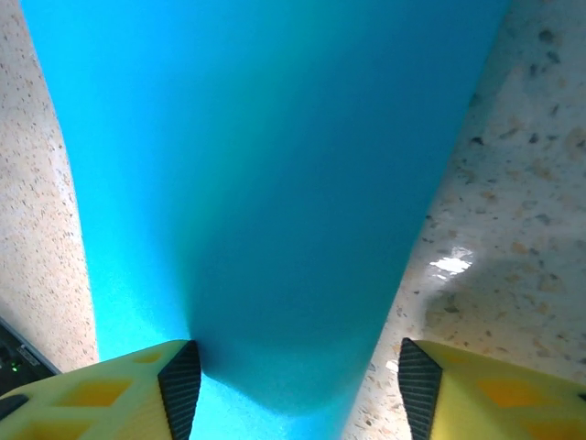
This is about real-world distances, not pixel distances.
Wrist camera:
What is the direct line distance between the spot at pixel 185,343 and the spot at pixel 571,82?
9.5 cm.
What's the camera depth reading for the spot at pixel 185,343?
8.6 cm.
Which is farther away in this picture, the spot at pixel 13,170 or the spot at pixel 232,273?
The spot at pixel 13,170.
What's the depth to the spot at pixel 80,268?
22.5 cm.
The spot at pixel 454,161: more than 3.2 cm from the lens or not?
Yes.
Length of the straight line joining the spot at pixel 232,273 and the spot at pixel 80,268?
17.9 cm.
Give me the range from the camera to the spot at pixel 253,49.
7.1 cm.
